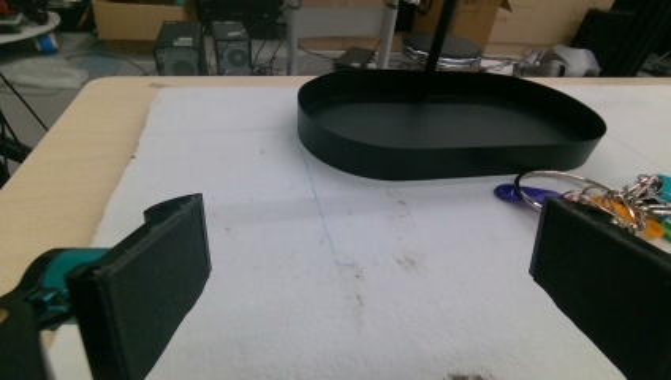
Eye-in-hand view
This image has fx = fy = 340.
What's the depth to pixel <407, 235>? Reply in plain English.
The estimated depth of pixel <407, 235> from the camera is 0.23m.
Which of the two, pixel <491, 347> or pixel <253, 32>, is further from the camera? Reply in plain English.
Of pixel <491, 347> and pixel <253, 32>, the camera is farther from pixel <253, 32>.
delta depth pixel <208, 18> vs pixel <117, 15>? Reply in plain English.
The camera's distance to pixel <208, 18> is greater than its distance to pixel <117, 15> by 0.53m.
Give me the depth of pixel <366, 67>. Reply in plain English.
Measured from the camera, pixel <366, 67> is 2.31m away.
